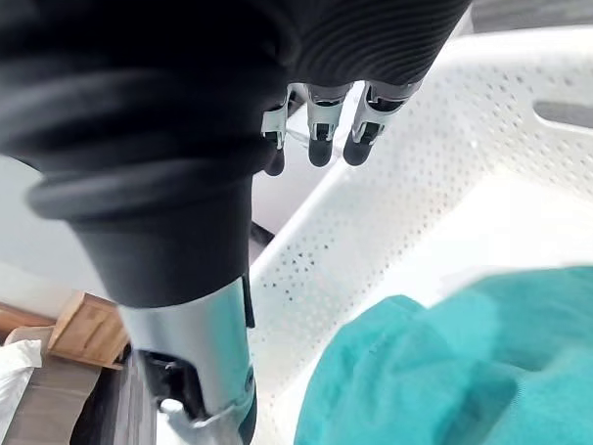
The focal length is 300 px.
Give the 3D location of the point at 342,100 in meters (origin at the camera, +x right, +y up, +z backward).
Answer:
(0.020, 0.053, -0.131)

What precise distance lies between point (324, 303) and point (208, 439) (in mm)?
199

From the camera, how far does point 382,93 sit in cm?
10.8

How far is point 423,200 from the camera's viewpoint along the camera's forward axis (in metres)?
0.266

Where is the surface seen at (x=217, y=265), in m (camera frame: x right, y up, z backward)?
(-0.016, -0.009, -0.060)

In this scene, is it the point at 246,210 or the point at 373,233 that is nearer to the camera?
the point at 246,210

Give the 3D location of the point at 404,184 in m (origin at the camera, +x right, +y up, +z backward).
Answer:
(0.090, 0.032, -0.254)

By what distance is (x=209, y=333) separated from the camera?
0.206ft

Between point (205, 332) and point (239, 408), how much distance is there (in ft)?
0.086

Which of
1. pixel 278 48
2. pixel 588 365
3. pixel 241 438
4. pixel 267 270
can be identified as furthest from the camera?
pixel 267 270

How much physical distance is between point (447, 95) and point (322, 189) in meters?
0.122

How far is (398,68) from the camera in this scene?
8.7cm

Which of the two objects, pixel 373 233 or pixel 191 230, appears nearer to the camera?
pixel 191 230

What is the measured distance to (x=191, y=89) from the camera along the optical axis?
45 mm

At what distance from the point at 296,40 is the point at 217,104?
2.1cm

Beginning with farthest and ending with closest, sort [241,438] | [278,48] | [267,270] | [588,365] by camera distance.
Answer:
[267,270]
[588,365]
[241,438]
[278,48]

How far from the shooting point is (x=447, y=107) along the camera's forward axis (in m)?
0.241

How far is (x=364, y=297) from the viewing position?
0.276 meters

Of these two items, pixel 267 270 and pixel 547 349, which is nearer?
pixel 547 349

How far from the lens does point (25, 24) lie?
0.035 m

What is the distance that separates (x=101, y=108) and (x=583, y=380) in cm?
15.1

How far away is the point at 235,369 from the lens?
70mm

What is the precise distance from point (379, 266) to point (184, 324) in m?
0.235
